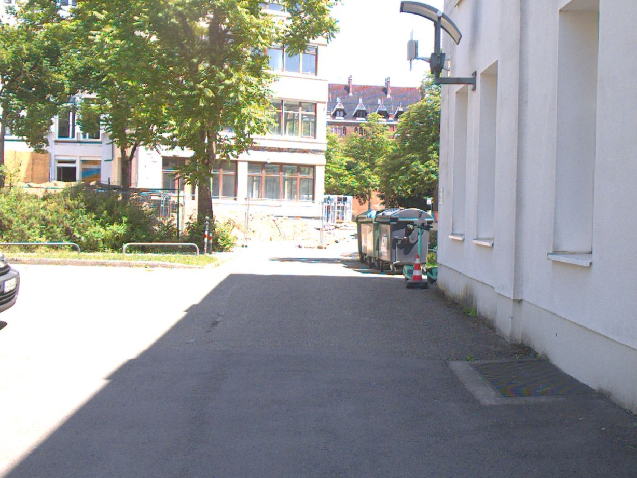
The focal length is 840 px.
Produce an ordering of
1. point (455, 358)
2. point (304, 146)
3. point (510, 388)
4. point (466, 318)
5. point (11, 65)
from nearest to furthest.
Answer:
point (510, 388) → point (455, 358) → point (466, 318) → point (11, 65) → point (304, 146)

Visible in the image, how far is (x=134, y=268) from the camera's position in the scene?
1878cm

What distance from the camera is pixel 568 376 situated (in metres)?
7.44

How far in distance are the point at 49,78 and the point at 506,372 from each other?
21207 millimetres

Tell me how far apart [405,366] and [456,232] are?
6.15m

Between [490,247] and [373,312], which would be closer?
[490,247]

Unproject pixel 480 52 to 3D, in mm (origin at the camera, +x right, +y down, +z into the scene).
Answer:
(2311, -2534, 11801)

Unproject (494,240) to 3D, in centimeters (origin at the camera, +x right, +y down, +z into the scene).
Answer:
(245, 1, 1160)

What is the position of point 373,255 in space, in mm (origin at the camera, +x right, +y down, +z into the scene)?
(1353, 392, 20707)

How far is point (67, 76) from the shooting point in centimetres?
2620

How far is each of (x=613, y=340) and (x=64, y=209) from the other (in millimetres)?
20594

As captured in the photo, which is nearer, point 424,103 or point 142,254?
point 142,254

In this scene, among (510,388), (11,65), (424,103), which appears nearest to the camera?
(510,388)

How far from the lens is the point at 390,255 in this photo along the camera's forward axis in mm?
18831

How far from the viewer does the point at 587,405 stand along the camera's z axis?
6.30 metres

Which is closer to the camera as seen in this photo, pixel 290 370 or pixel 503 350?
pixel 290 370

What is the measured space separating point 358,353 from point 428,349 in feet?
2.96

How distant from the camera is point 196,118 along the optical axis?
24.7 m

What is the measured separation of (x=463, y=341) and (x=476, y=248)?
2.76 metres

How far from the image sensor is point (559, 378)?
24.2 ft

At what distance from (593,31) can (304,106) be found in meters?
50.7

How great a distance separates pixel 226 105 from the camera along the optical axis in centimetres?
2721

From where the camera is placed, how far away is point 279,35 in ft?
95.5
